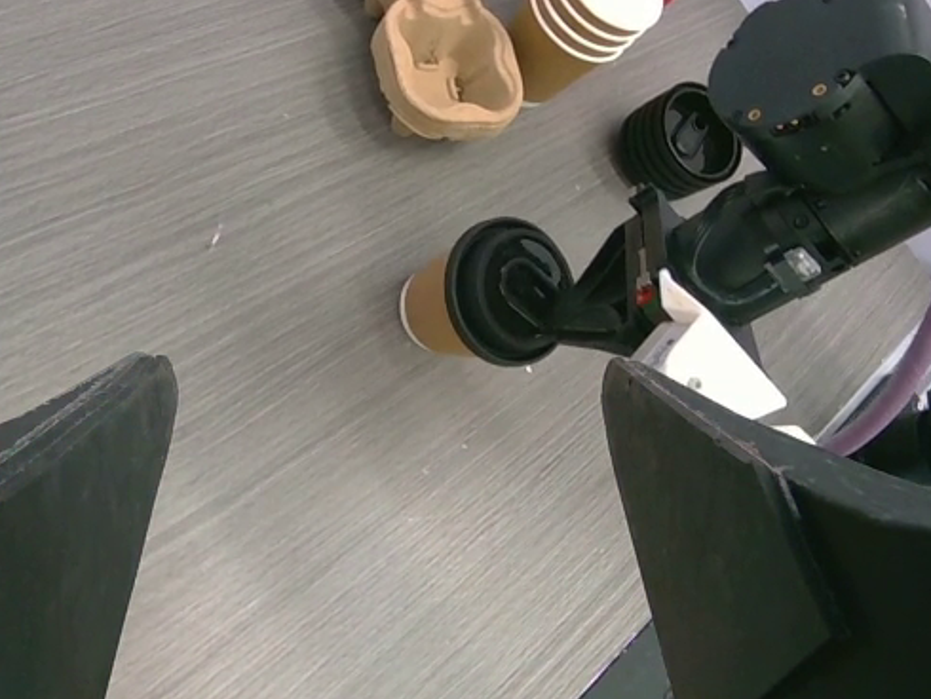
the black lid @ column 508, row 272 - width - 0.064 meters
camera range to the black lid @ column 508, row 272 - 0.432 meters
